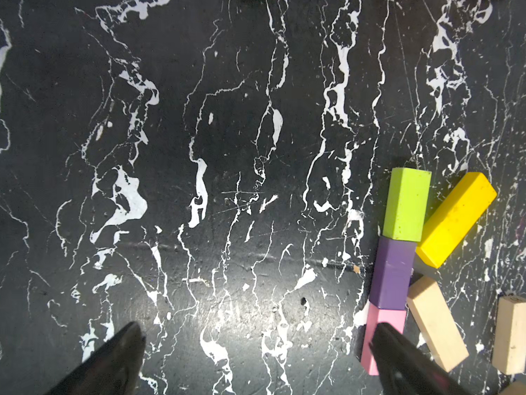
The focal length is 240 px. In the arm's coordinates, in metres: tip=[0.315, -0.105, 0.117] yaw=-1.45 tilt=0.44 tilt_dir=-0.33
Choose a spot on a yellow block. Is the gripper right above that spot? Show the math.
Yellow block: at (447, 226)
Spot straight below the gripper: (237, 257)
Offset right in the picture ~ 0.194 m
Offset up in the picture ~ 0.021 m
Picture right, in the arm's axes = (cos(yaw), sin(yaw)) = (cos(-1.45), sin(-1.45)) = (0.121, -0.993)
Picture up, in the arm's axes = (-sin(yaw), cos(yaw)) = (0.993, 0.121)
Move = offset right * picture right + offset up * picture up = 0.194 * (0.121, -0.993) + 0.021 * (0.993, 0.121) = (0.044, -0.190) m
Target = tip + move = (0.315, -0.105) + (0.044, -0.190) = (0.359, -0.295) m
Distance to move = sqrt(0.044**2 + (-0.190)**2) = 0.195 m
Lined up (within 0.02 m)? 0.195 >= 0.02, so no
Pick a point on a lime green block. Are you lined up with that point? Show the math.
Lime green block: at (410, 180)
Spot straight below the gripper: (237, 257)
Offset right in the picture ~ 0.151 m
Offset up in the picture ~ 0.061 m
Picture right, in the arm's axes = (cos(yaw), sin(yaw)) = (cos(-1.45), sin(-1.45)) = (0.121, -0.993)
Picture up, in the arm's axes = (-sin(yaw), cos(yaw)) = (0.993, 0.121)
Move = offset right * picture right + offset up * picture up = 0.151 * (0.121, -0.993) + 0.061 * (0.993, 0.121) = (0.079, -0.143) m
Target = tip + move = (0.315, -0.105) + (0.079, -0.143) = (0.394, -0.248) m
Distance to move = sqrt(0.079**2 + (-0.143)**2) = 0.163 m
Lined up (within 0.02 m)? 0.163 >= 0.02, so no
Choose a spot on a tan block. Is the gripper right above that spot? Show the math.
Tan block: at (428, 307)
Spot straight below the gripper: (237, 257)
Offset right in the picture ~ 0.181 m
Offset up in the picture ~ -0.052 m
Picture right, in the arm's axes = (cos(yaw), sin(yaw)) = (cos(-1.45), sin(-1.45)) = (0.121, -0.993)
Picture up, in the arm's axes = (-sin(yaw), cos(yaw)) = (0.993, 0.121)
Move = offset right * picture right + offset up * picture up = 0.181 * (0.121, -0.993) + (-0.052) * (0.993, 0.121) = (-0.030, -0.186) m
Target = tip + move = (0.315, -0.105) + (-0.030, -0.186) = (0.285, -0.291) m
Distance to move = sqrt((-0.030)**2 + (-0.186)**2) = 0.188 m
Lined up (within 0.02 m)? 0.188 >= 0.02, so no
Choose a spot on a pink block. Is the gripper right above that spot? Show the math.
Pink block: at (384, 313)
Spot straight below the gripper: (237, 257)
Offset right in the picture ~ 0.134 m
Offset up in the picture ~ -0.053 m
Picture right, in the arm's axes = (cos(yaw), sin(yaw)) = (cos(-1.45), sin(-1.45)) = (0.121, -0.993)
Picture up, in the arm's axes = (-sin(yaw), cos(yaw)) = (0.993, 0.121)
Move = offset right * picture right + offset up * picture up = 0.134 * (0.121, -0.993) + (-0.053) * (0.993, 0.121) = (-0.036, -0.139) m
Target = tip + move = (0.315, -0.105) + (-0.036, -0.139) = (0.279, -0.244) m
Distance to move = sqrt((-0.036)**2 + (-0.139)**2) = 0.144 m
Lined up (within 0.02 m)? 0.144 >= 0.02, so no
